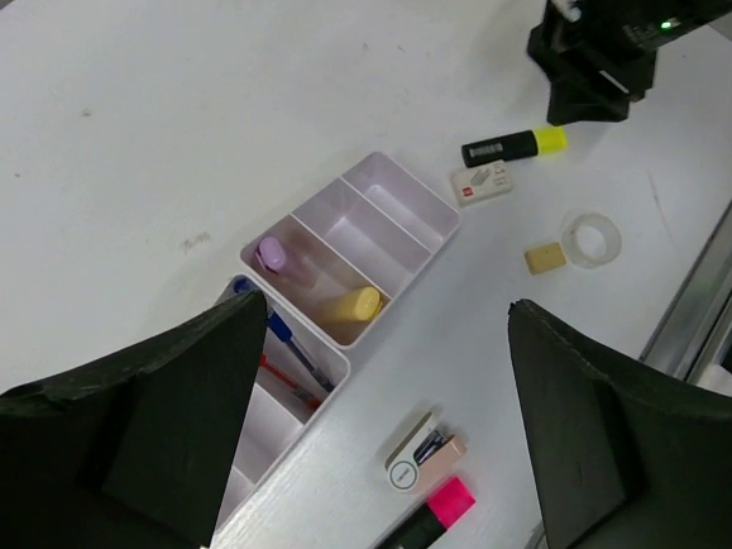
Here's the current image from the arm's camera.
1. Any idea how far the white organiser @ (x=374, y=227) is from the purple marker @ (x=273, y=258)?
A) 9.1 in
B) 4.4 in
B)
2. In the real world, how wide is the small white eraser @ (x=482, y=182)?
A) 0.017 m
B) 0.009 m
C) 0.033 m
C)
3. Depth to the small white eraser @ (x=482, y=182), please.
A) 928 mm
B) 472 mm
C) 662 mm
B)
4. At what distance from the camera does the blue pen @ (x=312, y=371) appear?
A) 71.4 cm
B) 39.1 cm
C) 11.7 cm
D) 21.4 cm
B)
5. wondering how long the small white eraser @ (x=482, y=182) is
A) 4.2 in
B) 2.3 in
B)
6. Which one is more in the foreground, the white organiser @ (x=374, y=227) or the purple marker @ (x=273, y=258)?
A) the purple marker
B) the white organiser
A)
